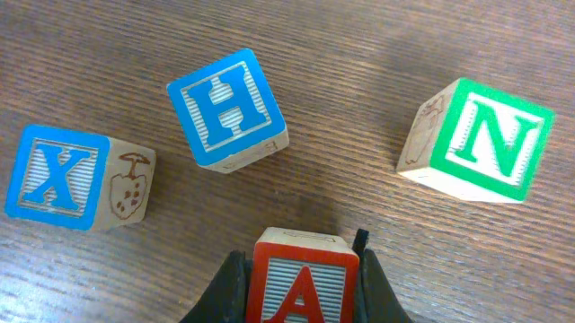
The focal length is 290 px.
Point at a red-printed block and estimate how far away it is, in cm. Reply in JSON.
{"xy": [306, 261], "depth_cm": 7.4}
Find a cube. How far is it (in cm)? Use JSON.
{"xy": [472, 153], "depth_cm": 8.5}
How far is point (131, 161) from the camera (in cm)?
10.2
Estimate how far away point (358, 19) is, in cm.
12.3
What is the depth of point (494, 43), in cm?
11.9
